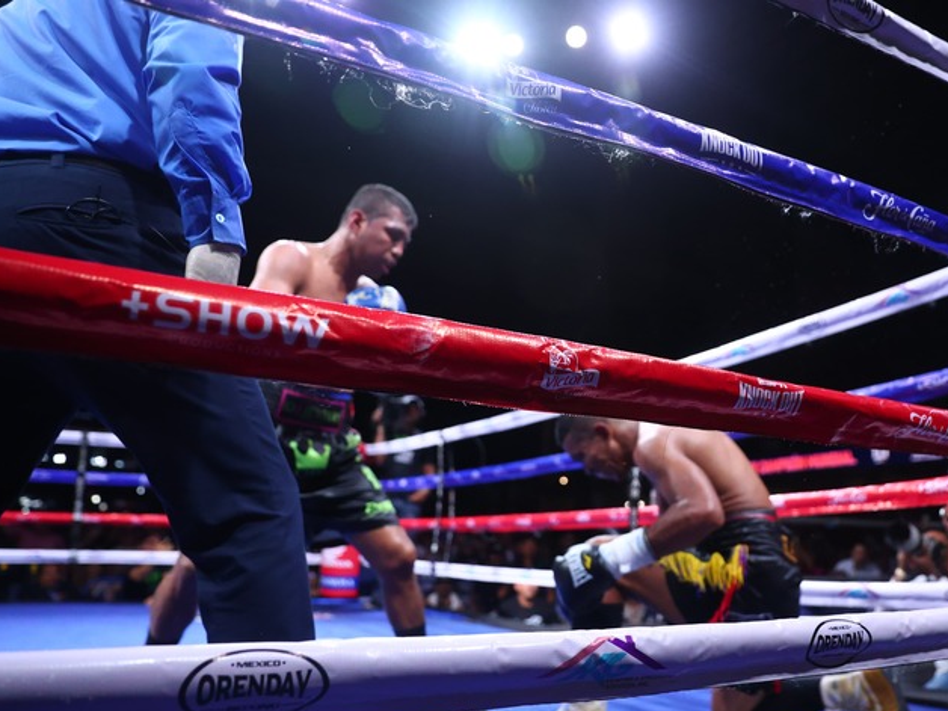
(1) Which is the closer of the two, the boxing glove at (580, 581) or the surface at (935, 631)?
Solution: Looking at the boxing glove at (580, 581) and the surface at (935, 631), the camera sits closer to the surface at (935, 631).
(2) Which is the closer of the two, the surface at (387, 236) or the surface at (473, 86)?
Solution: Looking at the surface at (387, 236) and the surface at (473, 86), the camera sits closer to the surface at (473, 86).
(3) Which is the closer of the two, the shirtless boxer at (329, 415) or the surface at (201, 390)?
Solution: Looking at the shirtless boxer at (329, 415) and the surface at (201, 390), the camera sits closer to the surface at (201, 390).
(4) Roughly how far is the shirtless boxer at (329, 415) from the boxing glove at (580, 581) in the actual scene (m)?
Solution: The segment joining the shirtless boxer at (329, 415) and the boxing glove at (580, 581) has a length of 0.98 m.
